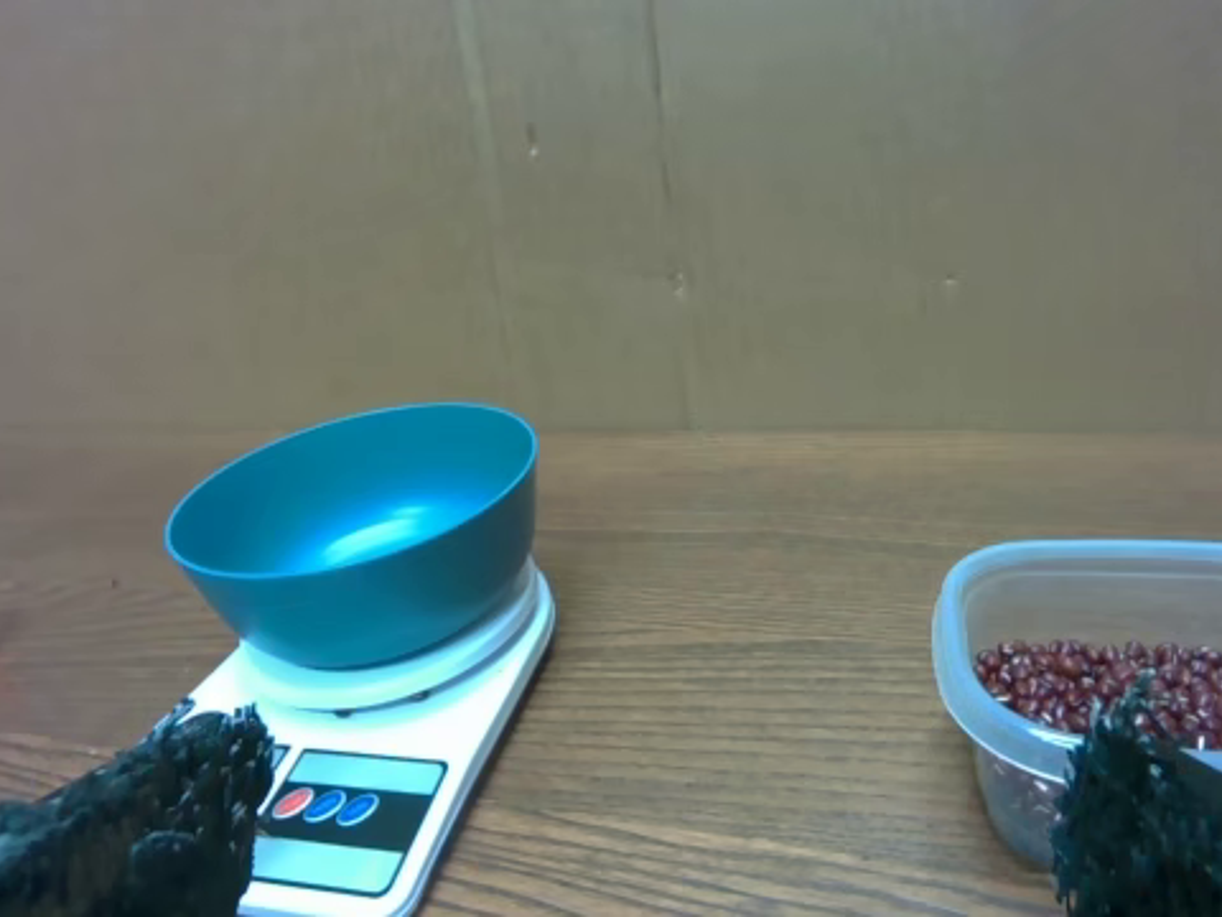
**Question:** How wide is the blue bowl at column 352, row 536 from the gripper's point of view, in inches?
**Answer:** about 5.4 in

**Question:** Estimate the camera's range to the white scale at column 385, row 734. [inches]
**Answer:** about 13.4 in

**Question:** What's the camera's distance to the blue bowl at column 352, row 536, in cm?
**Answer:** about 44.9 cm

